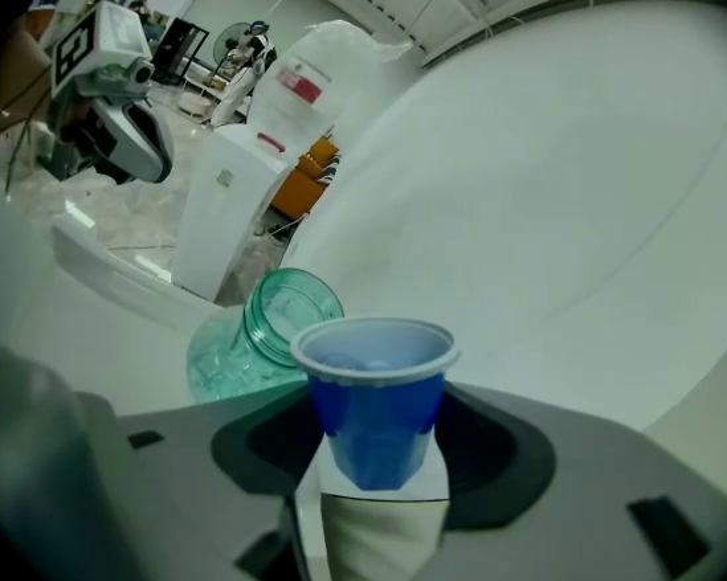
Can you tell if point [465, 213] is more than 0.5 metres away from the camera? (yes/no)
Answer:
No
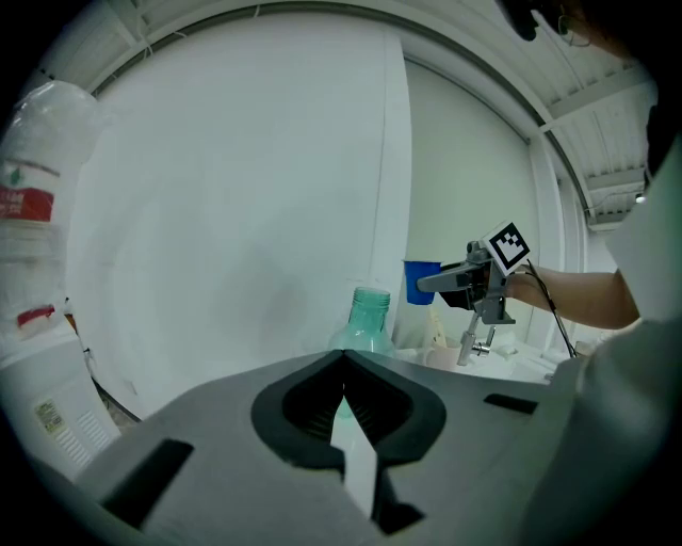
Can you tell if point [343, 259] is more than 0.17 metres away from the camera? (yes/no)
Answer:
Yes
